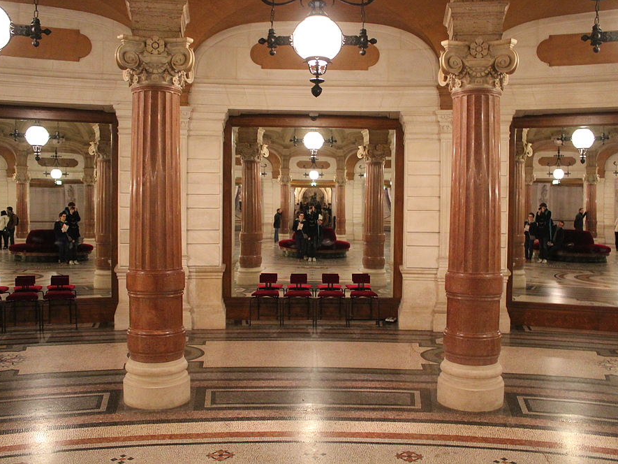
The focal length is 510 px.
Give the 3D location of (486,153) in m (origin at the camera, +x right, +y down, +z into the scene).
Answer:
(1.65, -0.73, 4.79)

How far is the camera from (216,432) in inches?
169

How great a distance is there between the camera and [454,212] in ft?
16.1

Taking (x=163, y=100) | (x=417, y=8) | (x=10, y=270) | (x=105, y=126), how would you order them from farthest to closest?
1. (x=10, y=270)
2. (x=105, y=126)
3. (x=417, y=8)
4. (x=163, y=100)

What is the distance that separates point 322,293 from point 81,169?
17.8 meters

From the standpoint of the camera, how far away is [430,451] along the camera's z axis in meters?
4.00

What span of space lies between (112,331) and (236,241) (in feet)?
46.1

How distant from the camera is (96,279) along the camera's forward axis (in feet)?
32.0

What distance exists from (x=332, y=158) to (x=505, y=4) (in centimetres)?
2232

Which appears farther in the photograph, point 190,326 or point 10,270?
point 10,270

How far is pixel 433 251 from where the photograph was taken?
7.93 m

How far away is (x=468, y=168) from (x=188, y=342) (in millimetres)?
4523

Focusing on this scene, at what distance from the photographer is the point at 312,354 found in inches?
258

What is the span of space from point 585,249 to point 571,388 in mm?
11736

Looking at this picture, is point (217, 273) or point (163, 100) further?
point (217, 273)

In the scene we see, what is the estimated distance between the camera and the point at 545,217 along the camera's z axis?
14.7 meters

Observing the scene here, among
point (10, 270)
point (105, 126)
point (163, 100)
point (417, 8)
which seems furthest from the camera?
point (10, 270)

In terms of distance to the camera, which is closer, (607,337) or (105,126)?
(607,337)

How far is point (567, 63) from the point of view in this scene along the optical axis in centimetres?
757

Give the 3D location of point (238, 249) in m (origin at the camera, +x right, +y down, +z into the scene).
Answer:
(-2.64, 0.64, 19.18)

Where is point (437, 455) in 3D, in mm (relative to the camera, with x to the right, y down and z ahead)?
(981, 1709, 3921)

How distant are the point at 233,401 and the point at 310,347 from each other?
2053 millimetres

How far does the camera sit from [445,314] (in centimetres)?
780
